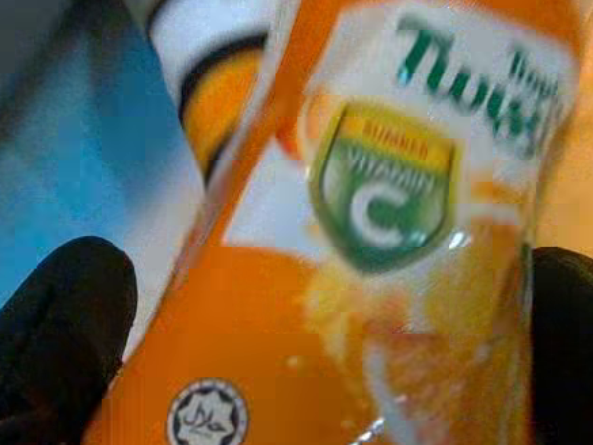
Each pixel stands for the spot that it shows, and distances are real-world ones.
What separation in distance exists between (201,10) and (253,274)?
84 millimetres

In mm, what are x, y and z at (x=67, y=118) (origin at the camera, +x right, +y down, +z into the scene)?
(-69, -31, 165)

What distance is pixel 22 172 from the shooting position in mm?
163

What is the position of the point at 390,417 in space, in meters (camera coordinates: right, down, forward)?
(0.010, 0.021, 0.062)

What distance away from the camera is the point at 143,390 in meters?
0.063

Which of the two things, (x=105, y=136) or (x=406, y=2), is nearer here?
(x=406, y=2)

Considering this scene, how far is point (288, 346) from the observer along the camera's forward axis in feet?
0.202

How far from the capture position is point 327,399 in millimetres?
61

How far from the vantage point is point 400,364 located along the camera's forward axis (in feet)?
0.208

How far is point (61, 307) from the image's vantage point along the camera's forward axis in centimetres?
7.3

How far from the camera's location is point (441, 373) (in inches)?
2.54

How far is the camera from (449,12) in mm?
74

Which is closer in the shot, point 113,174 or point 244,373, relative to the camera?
point 244,373

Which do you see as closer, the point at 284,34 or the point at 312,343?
the point at 312,343

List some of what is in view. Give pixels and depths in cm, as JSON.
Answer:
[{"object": "orange juice bottle", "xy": [371, 254], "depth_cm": 6.5}]

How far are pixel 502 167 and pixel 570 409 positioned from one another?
0.035m

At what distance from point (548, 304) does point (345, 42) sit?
0.160ft

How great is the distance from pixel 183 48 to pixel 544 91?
79mm
